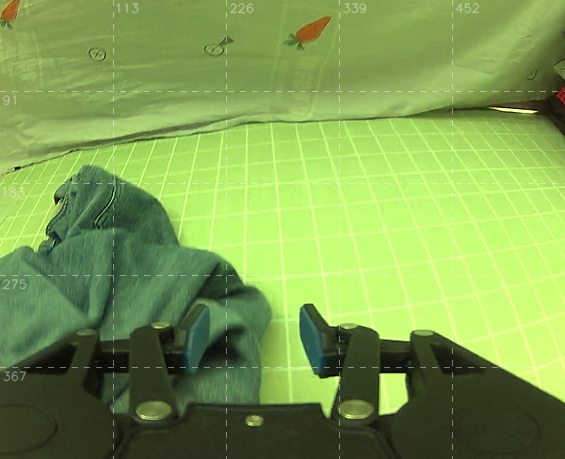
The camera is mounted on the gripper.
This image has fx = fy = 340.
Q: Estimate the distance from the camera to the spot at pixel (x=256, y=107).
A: ~0.512 metres
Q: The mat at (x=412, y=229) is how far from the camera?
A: ~0.354 metres
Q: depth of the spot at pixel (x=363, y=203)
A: ~0.385 metres
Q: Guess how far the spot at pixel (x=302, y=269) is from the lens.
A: ~0.329 metres
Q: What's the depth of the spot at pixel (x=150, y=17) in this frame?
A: ~0.374 metres
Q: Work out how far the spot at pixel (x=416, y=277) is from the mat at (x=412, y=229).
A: ~0.062 metres
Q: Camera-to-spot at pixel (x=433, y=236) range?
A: ~0.346 metres
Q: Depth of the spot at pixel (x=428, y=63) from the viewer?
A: ~0.445 metres
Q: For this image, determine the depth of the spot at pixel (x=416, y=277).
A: ~0.313 metres
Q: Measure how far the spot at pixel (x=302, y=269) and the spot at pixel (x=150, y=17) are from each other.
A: ~0.378 metres
